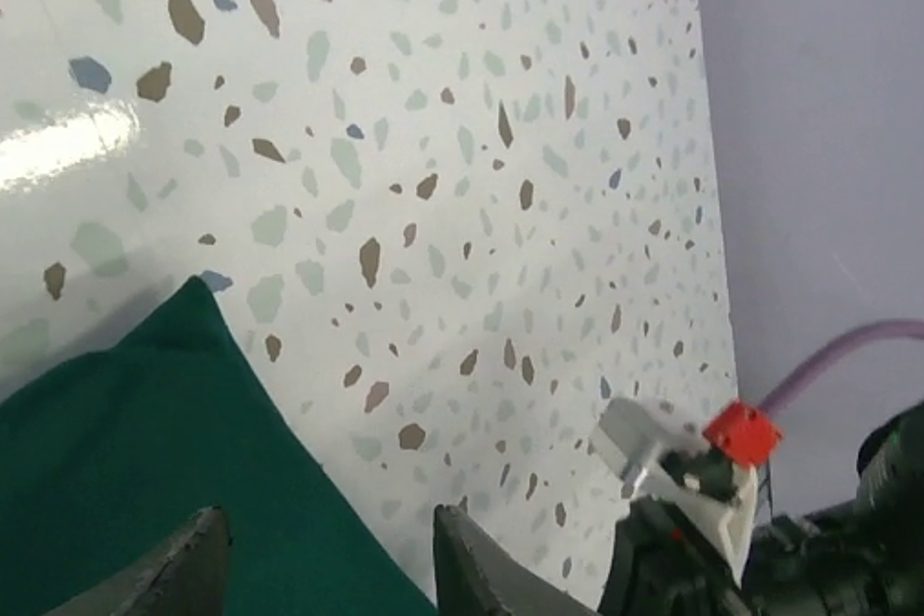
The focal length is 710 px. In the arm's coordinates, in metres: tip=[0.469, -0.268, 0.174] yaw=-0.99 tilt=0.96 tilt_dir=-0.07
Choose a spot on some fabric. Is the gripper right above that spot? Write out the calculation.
Fabric: pixel (154, 428)
Going straight down, the gripper lands at: (108, 433)
Error right in the image: about 0.017 m
Error up in the image: about 0.000 m
Image right, in the arm's axes = (cos(yaw), sin(yaw)) = (cos(-0.99), sin(-0.99)) = (0.549, -0.836)
Image up, in the arm's axes = (-sin(yaw), cos(yaw)) = (0.836, 0.549)
Move = error right * image right + error up * image up = 0.017 * (0.549, -0.836) + 0.000 * (0.836, 0.549) = (0.009, -0.014) m
Target = tip + move = (0.469, -0.268) + (0.009, -0.014) = (0.478, -0.282) m
Distance to move = sqrt(0.009^2 + (-0.014)^2) = 0.017 m
Lined up (within 0.02 m)? 0.017 < 0.02, so yes
